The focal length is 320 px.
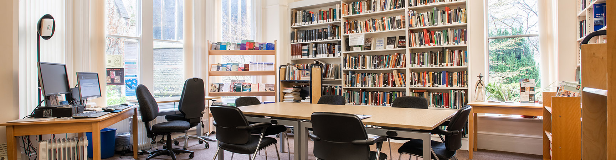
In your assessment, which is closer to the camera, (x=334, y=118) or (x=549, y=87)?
(x=334, y=118)

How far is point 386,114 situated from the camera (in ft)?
9.34

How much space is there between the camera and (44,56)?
136 inches

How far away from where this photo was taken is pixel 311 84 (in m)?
5.12

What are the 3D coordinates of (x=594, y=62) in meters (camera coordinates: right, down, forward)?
(1.39, -0.08, 1.56)

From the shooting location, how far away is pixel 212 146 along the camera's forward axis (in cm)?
443

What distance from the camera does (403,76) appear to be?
15.8 feet

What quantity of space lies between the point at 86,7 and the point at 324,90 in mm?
3646

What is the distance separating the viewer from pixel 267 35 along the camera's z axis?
608 cm

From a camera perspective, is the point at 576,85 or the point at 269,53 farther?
the point at 269,53

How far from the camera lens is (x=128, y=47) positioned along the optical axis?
14.6 feet

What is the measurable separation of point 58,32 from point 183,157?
2029 millimetres

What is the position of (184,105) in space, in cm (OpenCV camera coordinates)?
(-148, 30, 384)

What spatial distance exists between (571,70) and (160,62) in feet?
18.2

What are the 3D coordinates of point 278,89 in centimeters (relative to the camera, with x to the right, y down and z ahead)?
(-56, 18, 600)

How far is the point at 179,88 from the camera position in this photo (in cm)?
505

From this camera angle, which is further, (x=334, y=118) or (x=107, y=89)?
(x=107, y=89)

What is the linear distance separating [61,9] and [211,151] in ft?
7.94

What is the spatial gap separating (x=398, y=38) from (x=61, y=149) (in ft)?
14.3

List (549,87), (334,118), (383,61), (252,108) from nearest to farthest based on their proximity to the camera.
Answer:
(334,118), (252,108), (549,87), (383,61)

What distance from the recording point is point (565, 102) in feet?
7.85

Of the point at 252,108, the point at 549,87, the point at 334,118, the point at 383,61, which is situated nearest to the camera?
the point at 334,118

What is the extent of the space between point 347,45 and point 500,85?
2329mm
